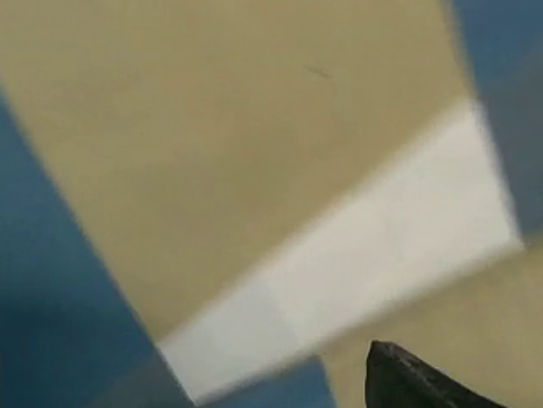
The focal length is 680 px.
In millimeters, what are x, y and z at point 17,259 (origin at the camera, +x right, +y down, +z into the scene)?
(-94, 20, 241)

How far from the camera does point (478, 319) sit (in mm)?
359

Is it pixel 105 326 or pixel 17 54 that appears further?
pixel 105 326

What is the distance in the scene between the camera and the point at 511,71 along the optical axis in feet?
1.11

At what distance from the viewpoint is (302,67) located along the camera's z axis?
28.7 centimetres

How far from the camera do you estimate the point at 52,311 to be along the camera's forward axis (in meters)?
0.25

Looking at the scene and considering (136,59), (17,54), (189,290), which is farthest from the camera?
(189,290)

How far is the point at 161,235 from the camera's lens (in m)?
0.27

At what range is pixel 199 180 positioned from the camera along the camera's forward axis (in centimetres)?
27.2

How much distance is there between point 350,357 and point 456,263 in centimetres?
7.2

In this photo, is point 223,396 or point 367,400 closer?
point 367,400

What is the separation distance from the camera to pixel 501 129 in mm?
342

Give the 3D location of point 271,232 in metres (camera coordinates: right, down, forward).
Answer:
(0.000, 0.012, 0.291)

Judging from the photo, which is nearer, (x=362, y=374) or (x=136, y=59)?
(x=136, y=59)

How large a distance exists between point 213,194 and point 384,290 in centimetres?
10.3

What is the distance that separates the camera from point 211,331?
0.29 metres

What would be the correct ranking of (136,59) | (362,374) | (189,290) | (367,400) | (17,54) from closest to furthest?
1. (367,400)
2. (17,54)
3. (136,59)
4. (189,290)
5. (362,374)

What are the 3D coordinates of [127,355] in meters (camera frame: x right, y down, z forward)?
(-0.059, 0.062, 0.269)

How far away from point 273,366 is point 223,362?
25 millimetres

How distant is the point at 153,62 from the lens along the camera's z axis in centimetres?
25.6

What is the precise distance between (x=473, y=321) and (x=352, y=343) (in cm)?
7.5

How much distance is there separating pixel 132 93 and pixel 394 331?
0.567ft
